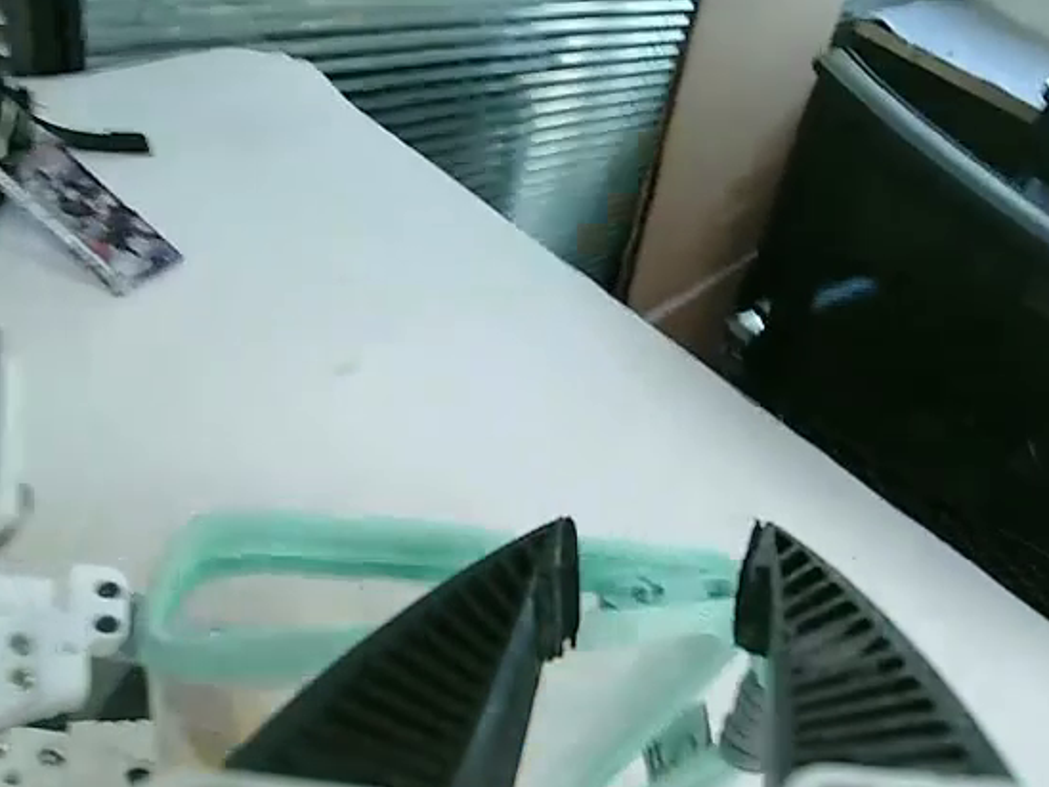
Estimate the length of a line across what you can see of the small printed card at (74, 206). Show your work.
Physical size ≈ 9.3 cm
Edges: (21, 159), (151, 275)
Size in pixels = √((151 - 21)² + (275 - 159)²) = 174 px
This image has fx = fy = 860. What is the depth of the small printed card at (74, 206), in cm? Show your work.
Depth = focal length × physical size / size in pixels = 860 × 9.3 / 174 = 46.0 cm
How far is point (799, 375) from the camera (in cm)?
76.2
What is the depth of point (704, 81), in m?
1.129
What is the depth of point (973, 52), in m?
1.478
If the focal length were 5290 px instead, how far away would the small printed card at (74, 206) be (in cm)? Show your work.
Depth = focal length × physical size / size in pixels = 5290 × 9.3 / 174 = 282.7 cm
